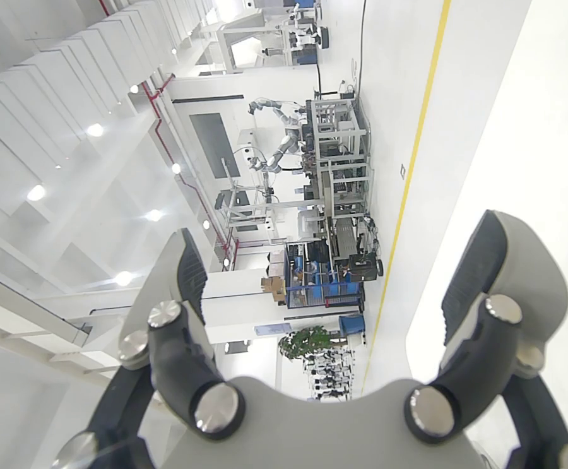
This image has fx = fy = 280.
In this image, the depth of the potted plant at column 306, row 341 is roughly 6.1 m.
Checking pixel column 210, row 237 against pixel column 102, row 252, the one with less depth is pixel column 102, row 252.
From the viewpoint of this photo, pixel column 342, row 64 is 5.0 m away.
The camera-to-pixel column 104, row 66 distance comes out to 4.1 m.
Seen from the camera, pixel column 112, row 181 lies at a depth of 4.9 m.
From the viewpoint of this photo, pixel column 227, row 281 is 6.9 m away.
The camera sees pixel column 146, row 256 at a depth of 6.1 m.
